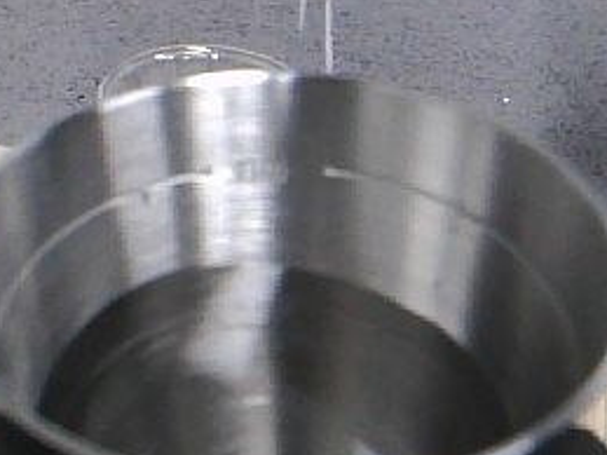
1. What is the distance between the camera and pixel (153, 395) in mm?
108 mm.
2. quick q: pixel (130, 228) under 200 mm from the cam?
Yes.
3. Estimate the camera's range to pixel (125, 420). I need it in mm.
107 mm.
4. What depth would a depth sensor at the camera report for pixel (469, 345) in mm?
106 mm.
